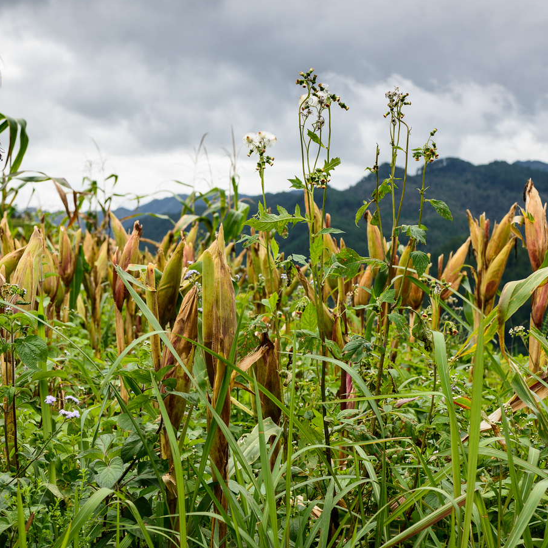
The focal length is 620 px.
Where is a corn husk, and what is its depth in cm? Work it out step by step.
Location: (218, 344)
Endpoints: (220, 228), (220, 539)
Span in pixels = 539 - 228 = 311 px
True span: about 43.1 cm
Distance from the camera = focal length * true span / span in pixels = 620 * 43.1 / 311 = 85.9 cm
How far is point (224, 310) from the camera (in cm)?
86.2
